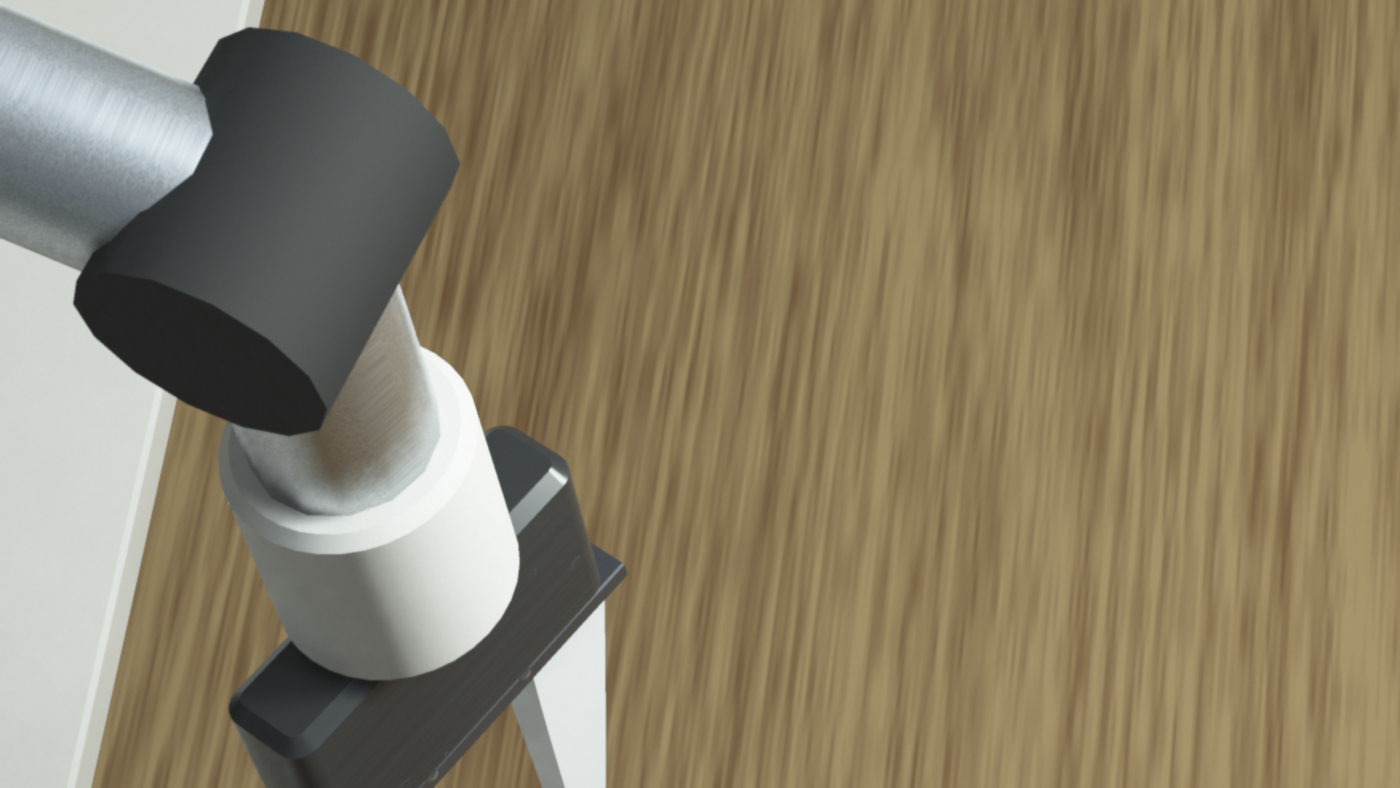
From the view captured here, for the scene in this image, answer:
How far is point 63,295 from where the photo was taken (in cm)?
111.7

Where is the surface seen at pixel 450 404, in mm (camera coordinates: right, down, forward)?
(-53, 2, 705)

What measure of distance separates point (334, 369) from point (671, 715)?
1079 millimetres

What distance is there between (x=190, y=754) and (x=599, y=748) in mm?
849

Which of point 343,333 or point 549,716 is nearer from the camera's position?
point 343,333

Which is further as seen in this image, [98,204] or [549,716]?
[549,716]

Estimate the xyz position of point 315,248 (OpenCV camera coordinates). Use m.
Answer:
(-0.072, -0.027, 0.622)

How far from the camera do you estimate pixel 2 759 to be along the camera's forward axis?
3.429ft

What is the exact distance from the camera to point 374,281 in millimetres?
635

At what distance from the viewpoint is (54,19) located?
1.163 metres

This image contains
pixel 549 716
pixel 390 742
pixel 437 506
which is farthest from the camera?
pixel 549 716

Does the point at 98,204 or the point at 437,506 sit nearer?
the point at 98,204

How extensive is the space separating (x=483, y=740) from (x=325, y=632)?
0.973 meters

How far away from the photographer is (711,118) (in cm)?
184.6

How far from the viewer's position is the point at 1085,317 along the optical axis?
1800mm

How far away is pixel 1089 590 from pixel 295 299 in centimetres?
115.3

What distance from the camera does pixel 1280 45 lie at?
6.164 feet

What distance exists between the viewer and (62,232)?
629 mm

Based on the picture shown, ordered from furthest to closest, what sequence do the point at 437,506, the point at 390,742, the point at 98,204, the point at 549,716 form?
the point at 549,716
the point at 390,742
the point at 437,506
the point at 98,204

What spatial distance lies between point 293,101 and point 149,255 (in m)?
0.041

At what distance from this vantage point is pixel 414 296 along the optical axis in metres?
1.793

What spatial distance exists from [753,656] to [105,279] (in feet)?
3.632

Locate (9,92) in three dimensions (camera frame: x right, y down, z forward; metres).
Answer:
(-0.130, -0.057, 0.621)
